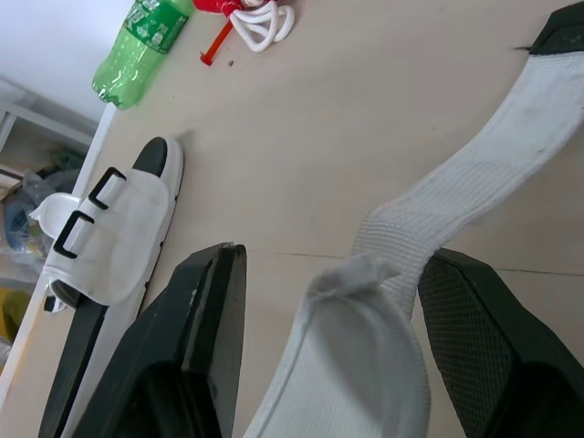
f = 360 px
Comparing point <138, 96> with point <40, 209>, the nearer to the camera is point <40, 209>.
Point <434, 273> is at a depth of 8.6 cm.
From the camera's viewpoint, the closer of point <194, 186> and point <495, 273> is point <495, 273>.
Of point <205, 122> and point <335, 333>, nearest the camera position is point <335, 333>.
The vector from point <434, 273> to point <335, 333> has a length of 2.8 cm.
